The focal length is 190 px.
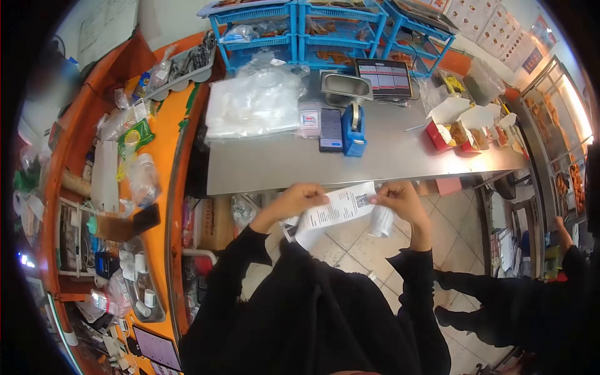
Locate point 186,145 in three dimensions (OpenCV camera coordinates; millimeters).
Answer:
(-467, -165, 627)

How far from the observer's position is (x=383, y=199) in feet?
0.99

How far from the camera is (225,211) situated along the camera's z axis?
105.3 centimetres

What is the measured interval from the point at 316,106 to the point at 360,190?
41.9 cm

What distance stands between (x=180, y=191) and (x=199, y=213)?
465mm

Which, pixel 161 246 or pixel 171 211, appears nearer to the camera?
pixel 161 246

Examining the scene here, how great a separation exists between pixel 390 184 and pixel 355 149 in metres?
0.27

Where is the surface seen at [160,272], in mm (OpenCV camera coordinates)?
(-481, 279, 451)

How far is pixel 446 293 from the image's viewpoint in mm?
1111

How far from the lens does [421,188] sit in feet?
8.41

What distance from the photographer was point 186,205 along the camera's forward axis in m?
0.91

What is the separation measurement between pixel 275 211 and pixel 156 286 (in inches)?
22.11

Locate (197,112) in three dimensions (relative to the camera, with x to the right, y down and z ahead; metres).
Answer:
(-0.471, -0.329, 0.689)

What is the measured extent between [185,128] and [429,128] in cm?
95.6

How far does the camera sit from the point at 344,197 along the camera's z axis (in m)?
0.32

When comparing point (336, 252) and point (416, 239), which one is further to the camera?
point (336, 252)

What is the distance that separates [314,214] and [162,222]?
53.8 cm

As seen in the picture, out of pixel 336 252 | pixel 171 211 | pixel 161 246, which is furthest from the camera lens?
pixel 336 252

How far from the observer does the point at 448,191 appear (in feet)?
4.09

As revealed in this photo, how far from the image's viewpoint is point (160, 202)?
0.53 metres

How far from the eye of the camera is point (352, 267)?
124.5 centimetres

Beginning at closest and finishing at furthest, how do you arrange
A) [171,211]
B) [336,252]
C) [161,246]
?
1. [161,246]
2. [171,211]
3. [336,252]
